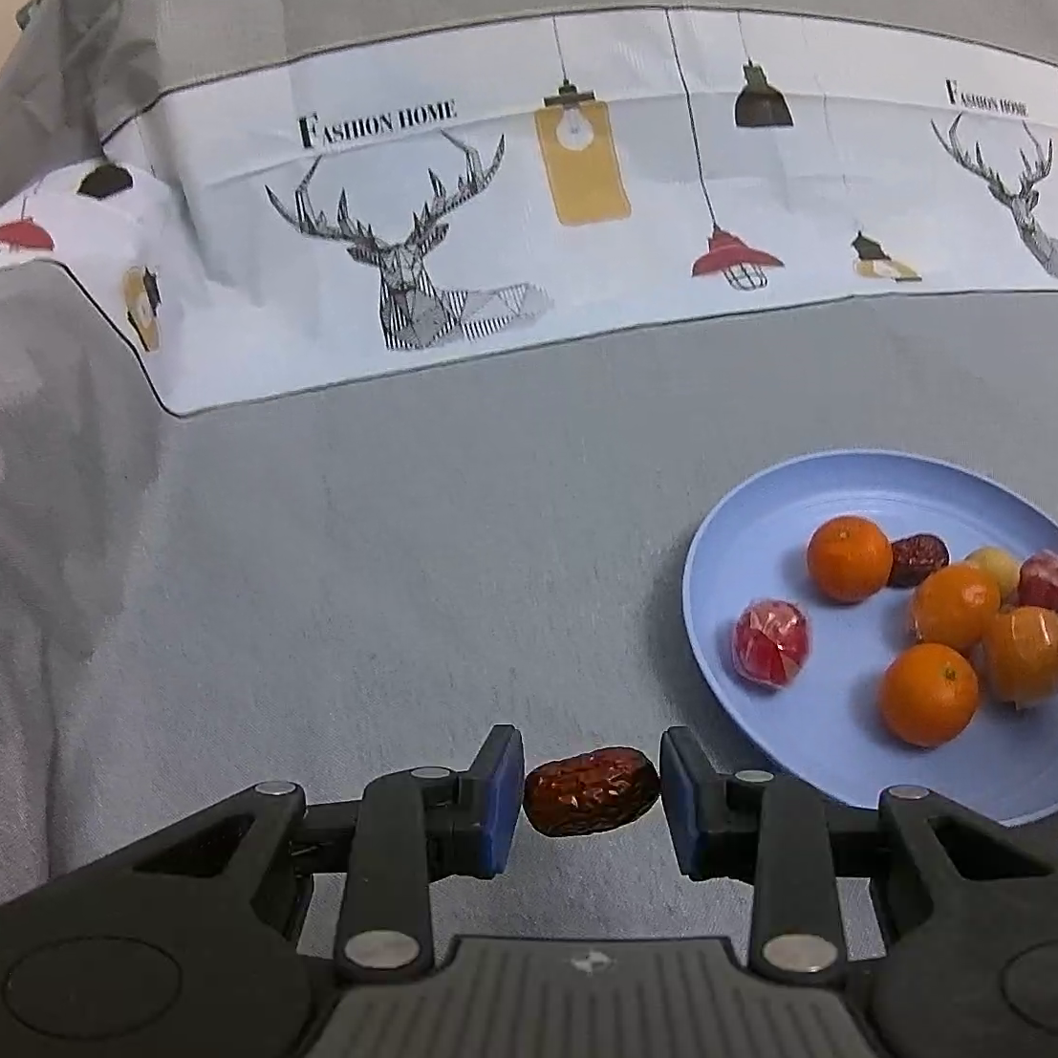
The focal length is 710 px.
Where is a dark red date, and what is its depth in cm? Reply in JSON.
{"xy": [593, 792], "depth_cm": 13.5}
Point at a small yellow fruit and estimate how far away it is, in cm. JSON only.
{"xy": [1001, 564], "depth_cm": 27.5}
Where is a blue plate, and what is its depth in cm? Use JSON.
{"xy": [1017, 766], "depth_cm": 22.9}
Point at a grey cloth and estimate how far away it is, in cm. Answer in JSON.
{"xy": [119, 615], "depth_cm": 29.8}
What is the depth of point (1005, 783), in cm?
22.5
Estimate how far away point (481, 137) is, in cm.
48.8
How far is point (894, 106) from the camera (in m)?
0.535
